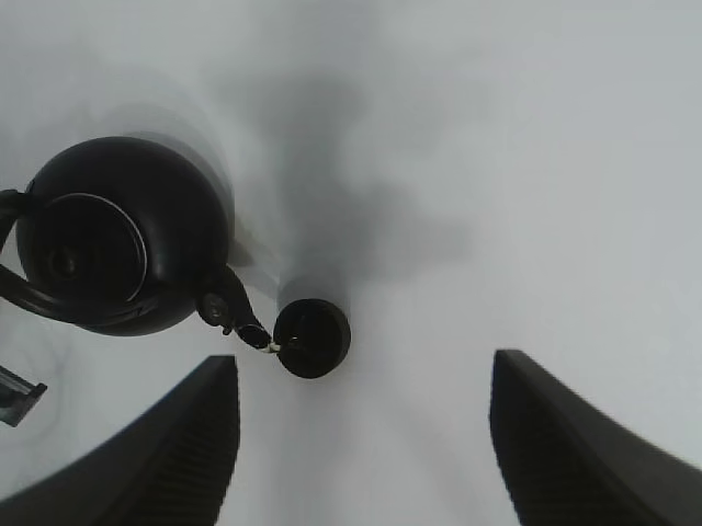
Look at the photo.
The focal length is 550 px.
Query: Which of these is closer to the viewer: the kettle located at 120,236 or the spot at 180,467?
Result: Should be the spot at 180,467.
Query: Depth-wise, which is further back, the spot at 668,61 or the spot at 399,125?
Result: The more distant is the spot at 399,125.
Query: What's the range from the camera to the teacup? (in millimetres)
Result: It's about 365 millimeters away.
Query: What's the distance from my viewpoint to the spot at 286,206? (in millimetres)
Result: I'd estimate 399 millimeters.
